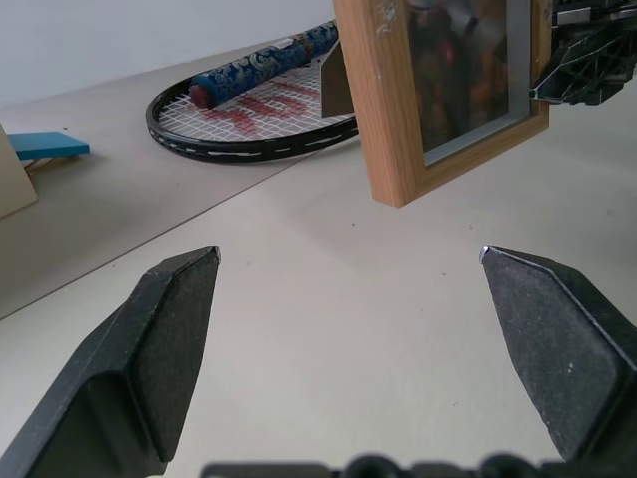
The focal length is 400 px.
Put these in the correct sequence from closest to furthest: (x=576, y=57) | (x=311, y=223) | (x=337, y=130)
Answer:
(x=576, y=57) < (x=311, y=223) < (x=337, y=130)

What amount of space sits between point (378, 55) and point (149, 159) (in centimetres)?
28.8

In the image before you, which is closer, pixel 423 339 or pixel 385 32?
pixel 385 32

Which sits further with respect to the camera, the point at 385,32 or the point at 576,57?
the point at 576,57

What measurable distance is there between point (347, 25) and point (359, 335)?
14.6 cm

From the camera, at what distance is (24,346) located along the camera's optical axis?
21.1 cm

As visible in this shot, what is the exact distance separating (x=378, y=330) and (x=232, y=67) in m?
0.353

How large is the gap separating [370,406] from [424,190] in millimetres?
101

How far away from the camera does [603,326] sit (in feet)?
0.208

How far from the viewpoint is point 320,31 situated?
538mm

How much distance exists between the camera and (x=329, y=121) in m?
0.400

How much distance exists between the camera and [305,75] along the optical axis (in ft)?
1.696

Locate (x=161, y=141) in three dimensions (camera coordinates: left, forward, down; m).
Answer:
(0.152, 0.381, -0.094)

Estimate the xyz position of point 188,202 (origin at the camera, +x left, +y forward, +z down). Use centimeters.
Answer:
(10.2, 31.1, -2.9)

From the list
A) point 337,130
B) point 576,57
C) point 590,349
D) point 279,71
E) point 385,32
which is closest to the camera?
point 590,349

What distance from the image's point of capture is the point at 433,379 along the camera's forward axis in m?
0.190

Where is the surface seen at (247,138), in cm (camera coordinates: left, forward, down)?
(6.7, 37.4, -9.5)

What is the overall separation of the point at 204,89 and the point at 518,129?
0.323 meters

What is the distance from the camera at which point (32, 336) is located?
0.708 feet

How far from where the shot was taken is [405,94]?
0.159 m

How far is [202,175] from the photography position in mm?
343

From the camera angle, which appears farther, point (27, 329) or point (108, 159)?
point (108, 159)

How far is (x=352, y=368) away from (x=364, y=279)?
0.061 meters
